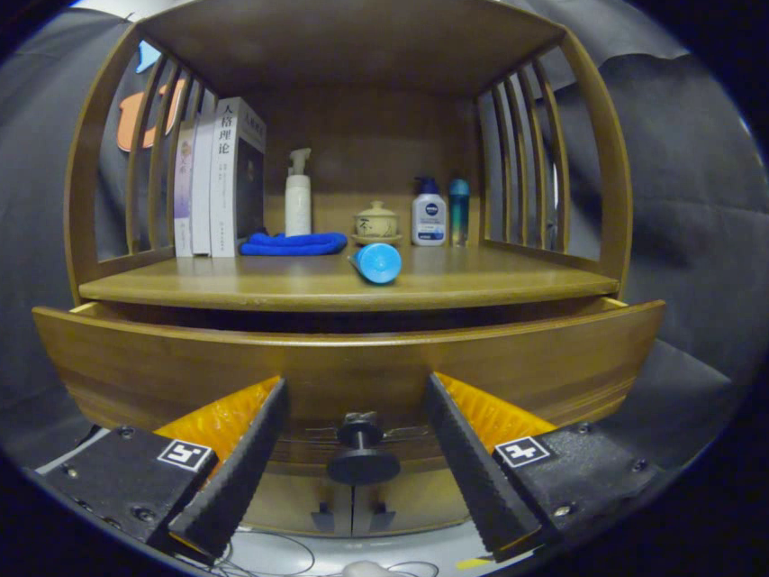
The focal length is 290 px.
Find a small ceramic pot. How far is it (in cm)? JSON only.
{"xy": [378, 218], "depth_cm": 45.3}
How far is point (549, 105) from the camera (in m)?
0.258
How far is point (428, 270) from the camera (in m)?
0.285
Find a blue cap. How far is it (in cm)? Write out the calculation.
Position in the image: (378, 259)
Opposite edges: (357, 263), (401, 263)
Size in the image = 401 - 357 = 44 px
Physical size ≈ 3.3 cm
Distance from the camera = focal length × physical size / size in the image = 290 × 3.3 / 44 = 21.8 cm
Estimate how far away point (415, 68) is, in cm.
37.7
